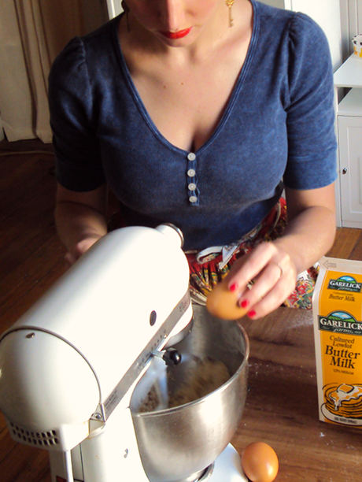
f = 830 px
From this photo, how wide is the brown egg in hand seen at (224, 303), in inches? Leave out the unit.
1.6
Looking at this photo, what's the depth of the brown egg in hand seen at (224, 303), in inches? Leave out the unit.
41.2
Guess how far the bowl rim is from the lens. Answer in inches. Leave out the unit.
39.1
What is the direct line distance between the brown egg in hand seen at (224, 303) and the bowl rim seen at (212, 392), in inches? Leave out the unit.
4.6
